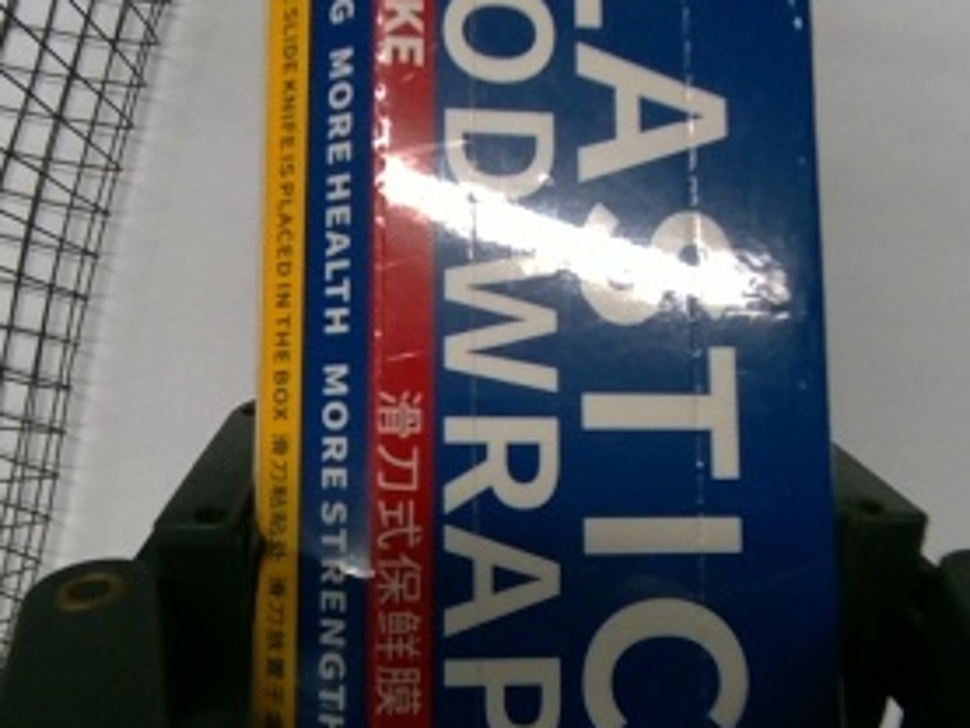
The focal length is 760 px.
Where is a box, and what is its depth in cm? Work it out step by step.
Location: (548, 607)
Edge pixels: (260, 388), (824, 388)
Span in pixels = 824 − 260 = 564 px
Real span ≈ 5.4 cm
Depth = focal length × real span / span in pixels = 760 × 5.4 / 564 = 7.3 cm
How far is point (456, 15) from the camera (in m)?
0.076
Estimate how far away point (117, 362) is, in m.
0.226
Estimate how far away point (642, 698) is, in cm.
6.9
